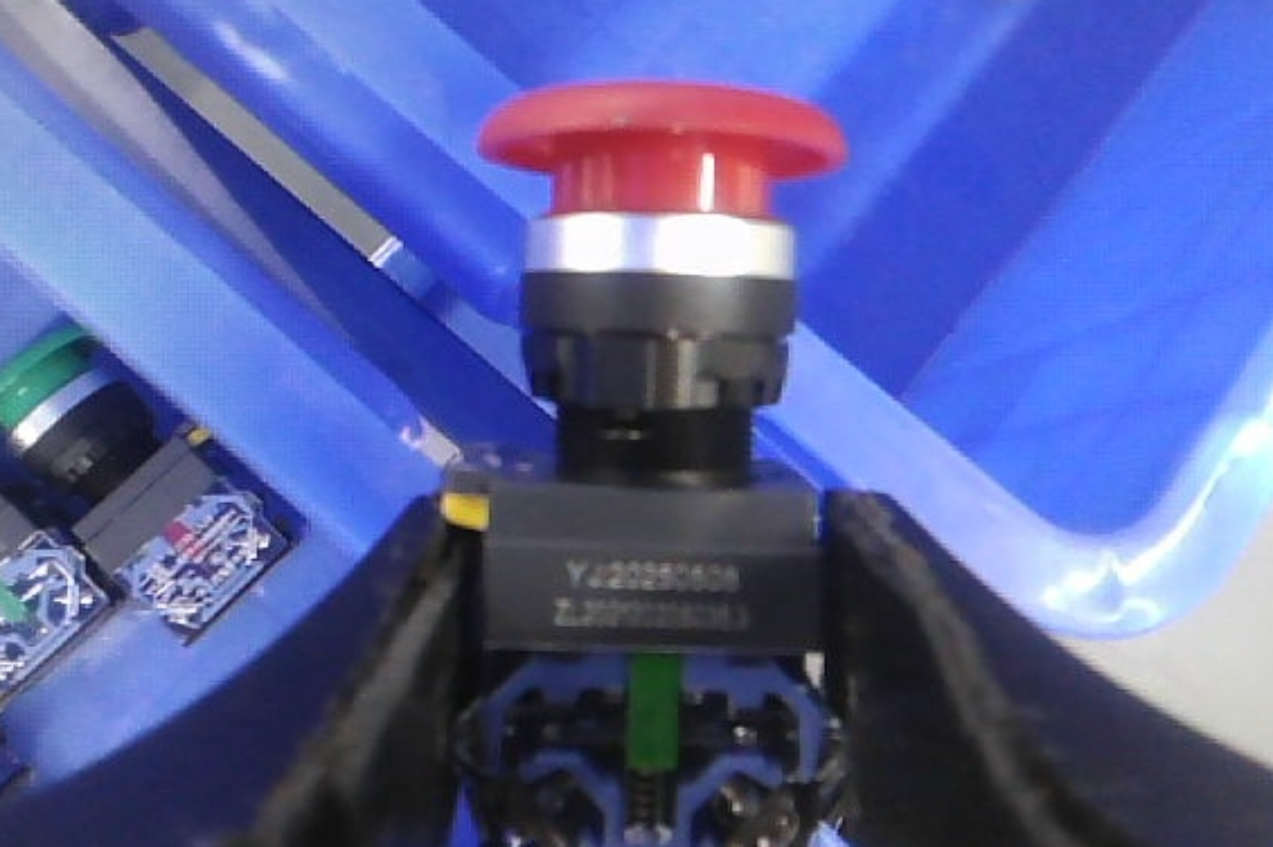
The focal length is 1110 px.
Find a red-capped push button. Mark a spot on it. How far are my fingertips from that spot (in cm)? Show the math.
Where the fingertips would meet: pixel (639, 640), depth ~ 11.6 cm
Red-capped push button: pixel (634, 145), depth ~ 10.0 cm
Ahead = object depth - fingertip depth = 10.0 - 11.6 = -1.6 cm
Right of the fingertips ~ 0.0 cm
Down from the fingertips ~ -4.9 cm
Distance = sqrt(ahead**2 + right**2 + down**2) = sqrt((-1.6)**2 + 0.0**2 + (-4.9)**2) = 5.2 cm
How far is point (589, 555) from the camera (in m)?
0.10
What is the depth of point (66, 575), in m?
0.26
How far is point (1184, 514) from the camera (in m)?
0.17
